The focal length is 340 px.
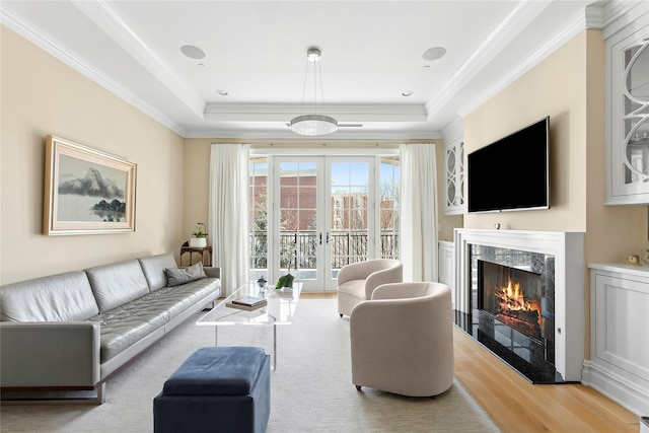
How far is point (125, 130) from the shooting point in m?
4.17

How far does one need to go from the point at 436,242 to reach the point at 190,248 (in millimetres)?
4049

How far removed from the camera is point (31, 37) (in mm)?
2748

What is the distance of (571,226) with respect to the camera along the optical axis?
2.75m

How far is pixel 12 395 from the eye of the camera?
235 cm

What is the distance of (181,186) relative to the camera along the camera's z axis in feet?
18.9

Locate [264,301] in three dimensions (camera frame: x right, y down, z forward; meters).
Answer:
(-0.57, 0.81, 3.23)

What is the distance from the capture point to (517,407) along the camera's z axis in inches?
90.7

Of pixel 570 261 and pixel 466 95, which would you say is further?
pixel 466 95

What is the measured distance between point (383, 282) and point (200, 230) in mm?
3245

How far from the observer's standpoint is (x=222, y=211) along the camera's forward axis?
5.69 metres

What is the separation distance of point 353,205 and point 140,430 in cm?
453

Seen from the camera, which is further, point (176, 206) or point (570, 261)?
point (176, 206)

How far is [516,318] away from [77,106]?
4.87 meters

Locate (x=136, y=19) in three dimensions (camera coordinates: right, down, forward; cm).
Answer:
(-162, -170, 292)

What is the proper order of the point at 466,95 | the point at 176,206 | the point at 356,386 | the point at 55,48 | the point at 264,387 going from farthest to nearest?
the point at 176,206, the point at 466,95, the point at 55,48, the point at 356,386, the point at 264,387

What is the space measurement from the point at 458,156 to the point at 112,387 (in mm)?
5121

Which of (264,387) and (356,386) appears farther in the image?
(356,386)

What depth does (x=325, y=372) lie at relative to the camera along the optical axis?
2826 mm

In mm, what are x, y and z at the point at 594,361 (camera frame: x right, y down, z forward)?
(2044, 1097, 2566)

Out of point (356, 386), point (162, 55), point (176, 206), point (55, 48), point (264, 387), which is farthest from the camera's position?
point (176, 206)

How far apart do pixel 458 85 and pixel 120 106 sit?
4.04 meters

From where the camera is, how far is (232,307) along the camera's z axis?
3.17 m
